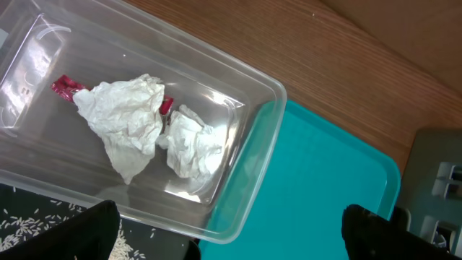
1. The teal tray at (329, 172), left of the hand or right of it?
right
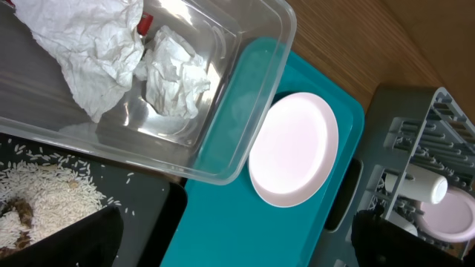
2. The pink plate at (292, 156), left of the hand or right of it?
right
